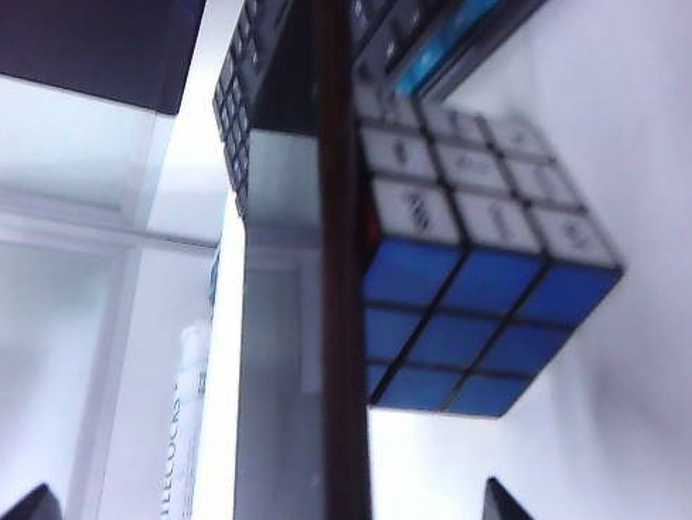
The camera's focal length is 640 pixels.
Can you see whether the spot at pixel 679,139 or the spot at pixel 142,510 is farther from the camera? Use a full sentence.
Looking at the spot at pixel 679,139 and the spot at pixel 142,510, the one further back is the spot at pixel 142,510.
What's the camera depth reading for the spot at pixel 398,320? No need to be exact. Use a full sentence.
The camera is separated from the spot at pixel 398,320 by 148 mm.
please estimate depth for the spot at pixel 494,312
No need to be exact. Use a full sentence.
The camera depth at the spot at pixel 494,312 is 151 mm.
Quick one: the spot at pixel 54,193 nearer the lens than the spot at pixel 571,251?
No.
